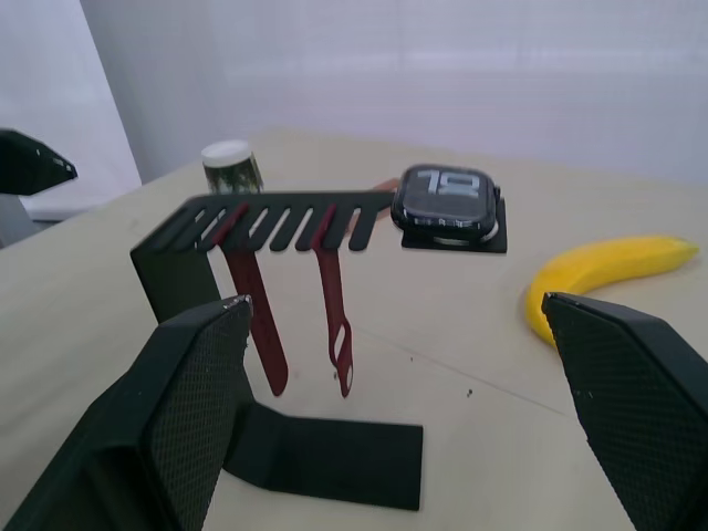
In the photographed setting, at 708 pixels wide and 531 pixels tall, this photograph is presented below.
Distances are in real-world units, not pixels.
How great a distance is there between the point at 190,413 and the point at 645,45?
0.748m

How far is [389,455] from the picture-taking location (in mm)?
269

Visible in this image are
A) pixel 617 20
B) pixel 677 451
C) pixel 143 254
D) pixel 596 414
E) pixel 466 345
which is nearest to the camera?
pixel 677 451

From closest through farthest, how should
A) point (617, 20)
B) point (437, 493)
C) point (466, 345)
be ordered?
1. point (437, 493)
2. point (466, 345)
3. point (617, 20)

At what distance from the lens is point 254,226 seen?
0.177 meters

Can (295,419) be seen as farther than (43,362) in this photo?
No

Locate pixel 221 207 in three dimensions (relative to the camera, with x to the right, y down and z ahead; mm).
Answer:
(-59, -26, 193)

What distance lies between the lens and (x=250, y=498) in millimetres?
261

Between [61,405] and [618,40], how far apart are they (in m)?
0.780

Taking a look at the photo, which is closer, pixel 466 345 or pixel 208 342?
pixel 208 342

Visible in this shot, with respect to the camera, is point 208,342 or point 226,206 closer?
point 208,342

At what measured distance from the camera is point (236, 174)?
51.9 cm

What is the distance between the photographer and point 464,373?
319 millimetres

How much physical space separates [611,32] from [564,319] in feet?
2.265

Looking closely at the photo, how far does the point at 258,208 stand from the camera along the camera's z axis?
0.188m

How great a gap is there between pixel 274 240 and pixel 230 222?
2.7cm

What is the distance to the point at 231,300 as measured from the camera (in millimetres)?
97

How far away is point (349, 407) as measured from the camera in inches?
12.00

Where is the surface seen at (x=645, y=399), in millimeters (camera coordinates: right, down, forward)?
(45, 21, 69)

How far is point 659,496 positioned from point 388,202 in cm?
13.0

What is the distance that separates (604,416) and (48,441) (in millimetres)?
365

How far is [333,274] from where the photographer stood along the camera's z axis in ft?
0.536

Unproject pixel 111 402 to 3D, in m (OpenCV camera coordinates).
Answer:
(-0.035, 0.019, 0.062)
